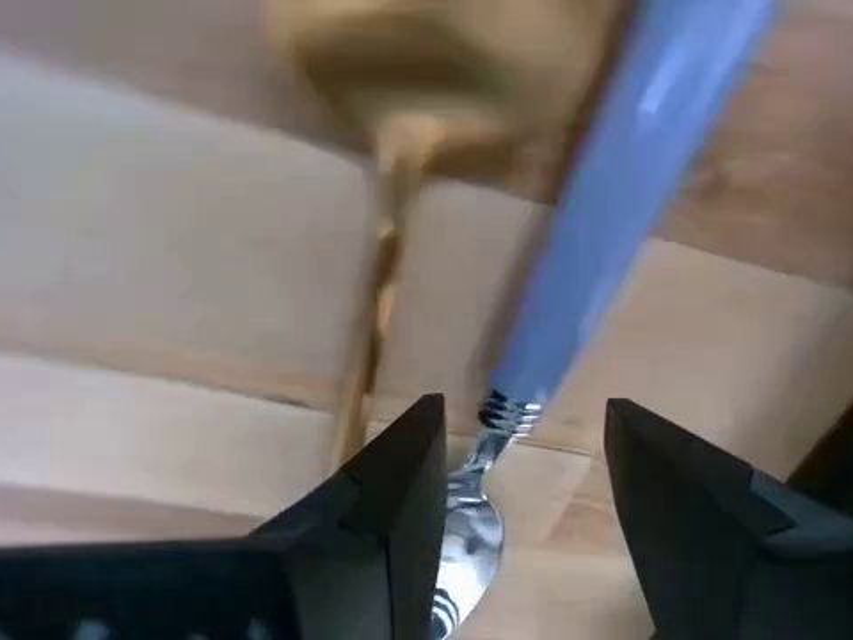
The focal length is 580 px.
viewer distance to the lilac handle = 8.3 cm
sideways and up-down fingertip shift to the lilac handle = right: 2.0 cm; up: 6.5 cm
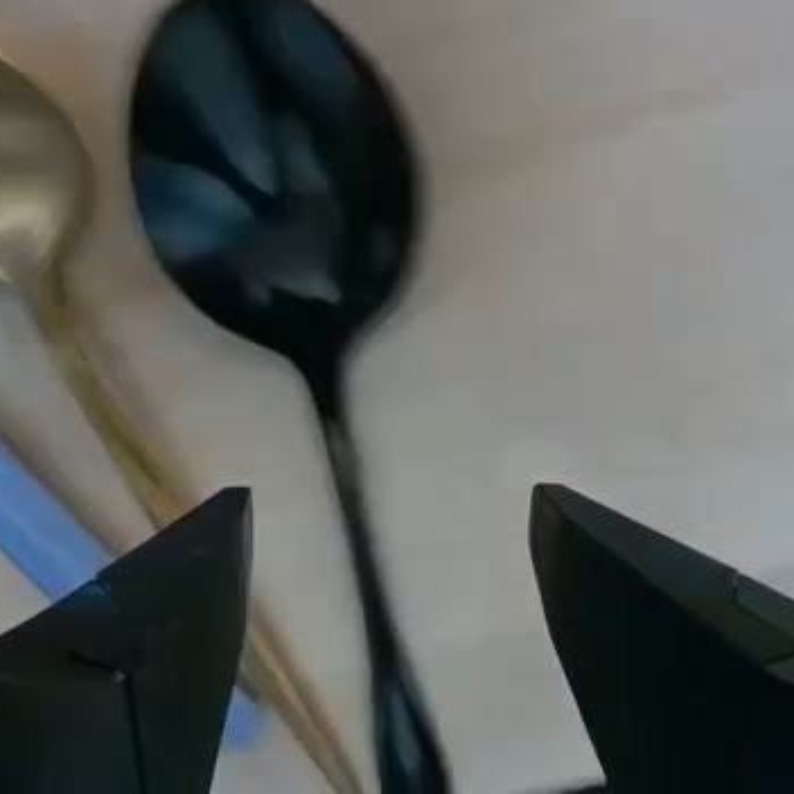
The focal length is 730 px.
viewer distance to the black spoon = 10.4 cm
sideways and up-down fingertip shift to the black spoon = left: 1.8 cm; up: 4.8 cm
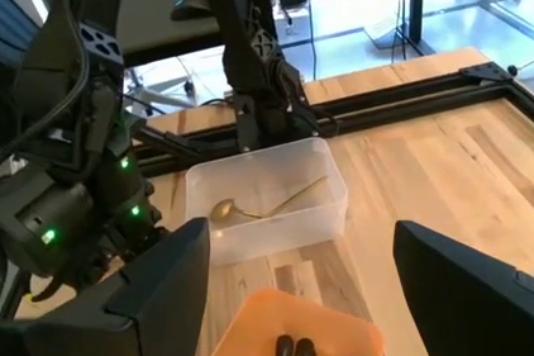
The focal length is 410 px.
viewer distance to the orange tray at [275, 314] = 39.5 cm
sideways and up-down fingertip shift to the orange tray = left: 1.0 cm; down: 21.9 cm
